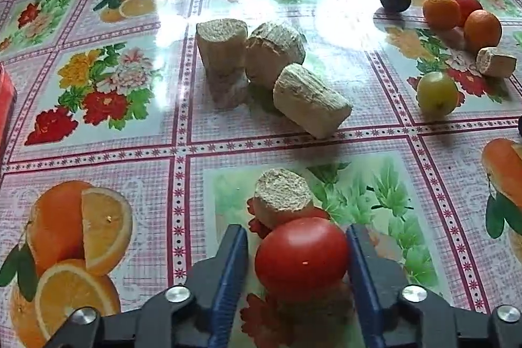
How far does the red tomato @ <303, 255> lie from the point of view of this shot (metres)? 0.101
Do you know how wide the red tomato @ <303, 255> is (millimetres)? 33
